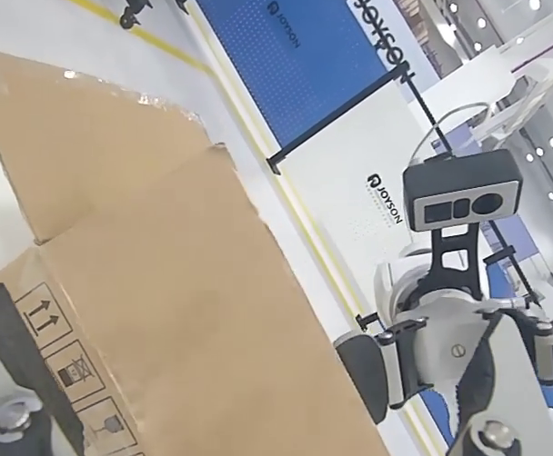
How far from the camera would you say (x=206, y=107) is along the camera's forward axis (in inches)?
118.71

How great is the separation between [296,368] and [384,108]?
3083mm

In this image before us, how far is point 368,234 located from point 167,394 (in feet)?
10.103

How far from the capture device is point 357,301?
3.320m

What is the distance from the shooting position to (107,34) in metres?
2.306

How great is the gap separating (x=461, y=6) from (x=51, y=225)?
7.811 m

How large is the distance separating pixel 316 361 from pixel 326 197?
314.3 centimetres

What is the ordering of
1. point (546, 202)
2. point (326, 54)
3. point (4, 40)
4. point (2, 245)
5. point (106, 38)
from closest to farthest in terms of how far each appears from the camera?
point (2, 245) → point (4, 40) → point (106, 38) → point (326, 54) → point (546, 202)

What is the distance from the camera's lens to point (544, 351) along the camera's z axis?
0.769 feet

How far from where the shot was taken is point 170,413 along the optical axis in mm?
234

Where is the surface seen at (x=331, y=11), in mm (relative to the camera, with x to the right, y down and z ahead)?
(375, -1474, 3208)

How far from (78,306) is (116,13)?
272.8 centimetres

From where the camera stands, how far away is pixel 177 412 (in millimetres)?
234

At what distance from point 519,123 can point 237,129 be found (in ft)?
17.631

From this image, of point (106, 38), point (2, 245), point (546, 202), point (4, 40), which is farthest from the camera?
point (546, 202)

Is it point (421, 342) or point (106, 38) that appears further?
point (106, 38)

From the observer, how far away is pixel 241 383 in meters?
0.235

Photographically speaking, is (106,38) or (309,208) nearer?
(106,38)

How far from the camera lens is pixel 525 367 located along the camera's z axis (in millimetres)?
98

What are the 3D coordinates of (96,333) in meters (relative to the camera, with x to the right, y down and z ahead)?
(-0.104, 0.060, 0.241)

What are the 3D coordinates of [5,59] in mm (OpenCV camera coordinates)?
(-164, -102, 269)

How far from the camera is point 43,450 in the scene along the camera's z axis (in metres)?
0.067

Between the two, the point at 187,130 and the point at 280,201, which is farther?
the point at 280,201
